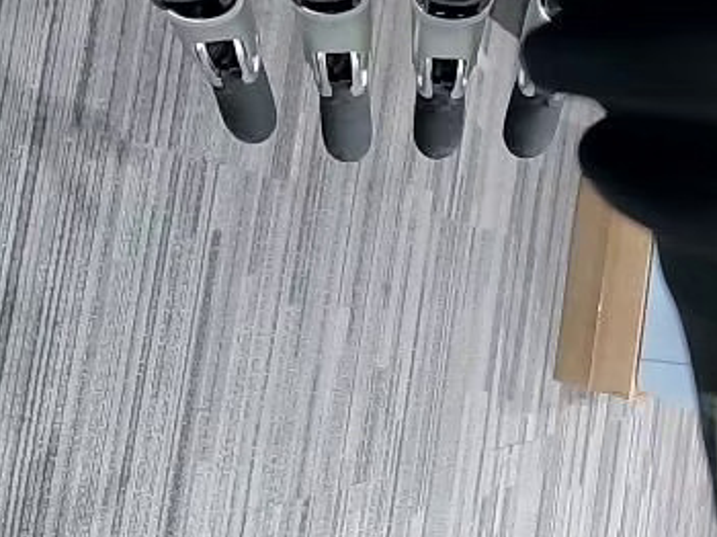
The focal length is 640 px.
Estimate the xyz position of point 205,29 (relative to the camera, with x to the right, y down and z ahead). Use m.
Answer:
(-0.031, -0.049, 0.132)

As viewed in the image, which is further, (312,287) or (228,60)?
(312,287)

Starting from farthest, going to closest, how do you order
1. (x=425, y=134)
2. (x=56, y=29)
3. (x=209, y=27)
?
(x=56, y=29)
(x=425, y=134)
(x=209, y=27)

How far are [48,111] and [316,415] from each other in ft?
1.351

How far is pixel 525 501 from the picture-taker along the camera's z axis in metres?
1.058

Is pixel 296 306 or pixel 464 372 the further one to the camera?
pixel 464 372

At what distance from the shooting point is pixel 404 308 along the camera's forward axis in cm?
81.2

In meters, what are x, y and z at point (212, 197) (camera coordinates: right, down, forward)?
(-0.136, -0.066, 0.599)

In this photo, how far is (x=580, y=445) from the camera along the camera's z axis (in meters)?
1.187

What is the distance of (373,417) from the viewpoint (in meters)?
0.791

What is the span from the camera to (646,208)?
64mm

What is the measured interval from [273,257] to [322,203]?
86 mm

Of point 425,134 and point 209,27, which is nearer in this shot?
point 209,27

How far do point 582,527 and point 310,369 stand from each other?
0.795m

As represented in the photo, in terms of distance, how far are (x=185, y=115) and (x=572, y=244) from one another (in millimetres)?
794

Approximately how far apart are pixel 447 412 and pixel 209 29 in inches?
32.19

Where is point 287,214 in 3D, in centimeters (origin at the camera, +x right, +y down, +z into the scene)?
(-7.3, -5.7, 66.7)

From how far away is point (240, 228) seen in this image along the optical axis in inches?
24.68

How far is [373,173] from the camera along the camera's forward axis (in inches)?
29.71

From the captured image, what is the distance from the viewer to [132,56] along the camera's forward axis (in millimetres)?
523

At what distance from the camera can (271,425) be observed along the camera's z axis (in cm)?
67.9

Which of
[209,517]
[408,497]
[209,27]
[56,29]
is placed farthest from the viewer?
[408,497]

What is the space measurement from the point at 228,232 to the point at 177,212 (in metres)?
0.058
